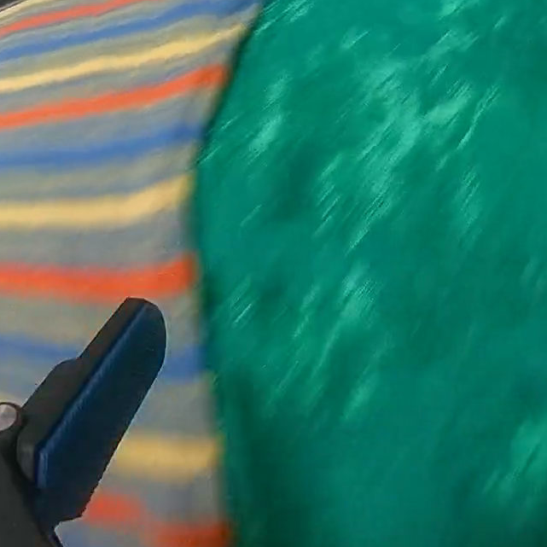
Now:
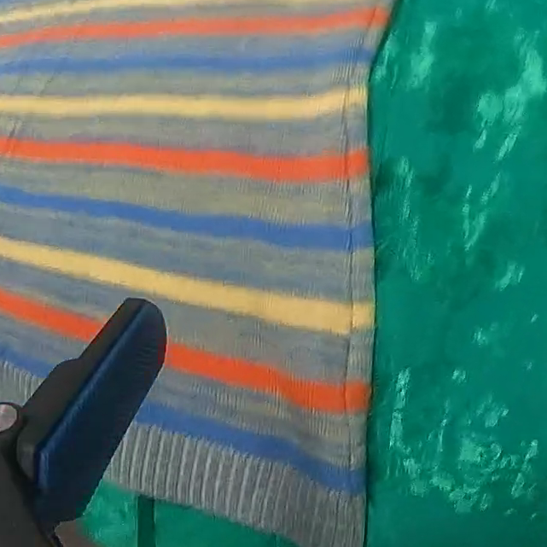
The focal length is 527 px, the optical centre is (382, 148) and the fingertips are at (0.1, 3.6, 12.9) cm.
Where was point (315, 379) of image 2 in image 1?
[168, 525]
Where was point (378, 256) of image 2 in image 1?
[216, 385]
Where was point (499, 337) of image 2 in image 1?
[358, 480]
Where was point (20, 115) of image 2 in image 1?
out of view
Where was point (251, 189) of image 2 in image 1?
[84, 312]
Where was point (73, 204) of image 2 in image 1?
out of view
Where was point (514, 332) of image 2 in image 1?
[375, 479]
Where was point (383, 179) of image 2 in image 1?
[213, 292]
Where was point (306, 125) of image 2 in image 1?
[130, 231]
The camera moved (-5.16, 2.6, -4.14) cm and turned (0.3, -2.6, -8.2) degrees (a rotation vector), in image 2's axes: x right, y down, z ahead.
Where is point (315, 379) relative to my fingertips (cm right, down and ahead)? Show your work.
In image 1: (168, 525)
Lens distortion: too large to triangulate
Depth by eye: about 16.1 cm
Right of the camera: about -2.2 cm
Down from the camera: about 7.6 cm
Offset = (right, down, depth) - fingertips = (-2.2, 7.6, 16.1) - (0.1, 3.6, 12.9) = (-2.3, 4.0, 3.2) cm
If I closed now, would that point be between the fingertips? no
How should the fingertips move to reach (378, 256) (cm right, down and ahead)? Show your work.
In image 1: (216, 385)
Lens distortion: too large to triangulate
Depth by eye: about 18.2 cm
Right of the camera = (x - centre x) * depth / focal length = (378 - 382) * 18.2 / 527 = -0.1 cm
Down from the camera = (y - centre y) * depth / focal length = (256 - 148) * 18.2 / 527 = 3.7 cm
Offset = (right, down, depth) - fingertips = (-0.1, 3.7, 18.2) - (0.1, 3.6, 12.9) = (-0.2, 0.1, 5.3) cm
If I closed now, would that point be between the fingertips? no
